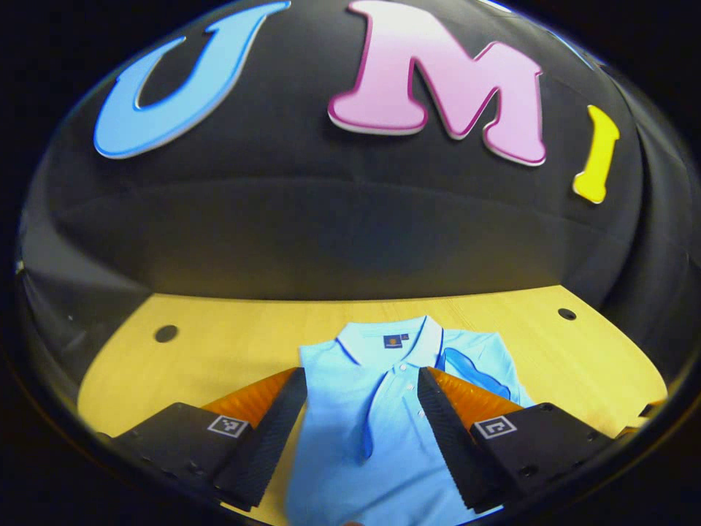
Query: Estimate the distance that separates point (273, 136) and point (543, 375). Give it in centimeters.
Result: 52.7
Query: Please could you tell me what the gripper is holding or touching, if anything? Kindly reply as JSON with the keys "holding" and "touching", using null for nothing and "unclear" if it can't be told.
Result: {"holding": null, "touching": "unclear"}
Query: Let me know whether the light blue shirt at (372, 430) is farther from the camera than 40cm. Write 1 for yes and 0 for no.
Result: 0
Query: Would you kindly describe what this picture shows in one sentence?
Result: A wide-angle view past two black and orange gripper fingers shows a light blue polo shirt laid on a pale wooden table, with large blue, pink and yellow letters on a black backdrop behind it.
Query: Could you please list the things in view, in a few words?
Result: Polo shirt, wooden table, dark backdrop, colourful letters, gripper fingers
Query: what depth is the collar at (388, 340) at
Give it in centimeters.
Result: 34.7
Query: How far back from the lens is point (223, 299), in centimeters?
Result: 42.5
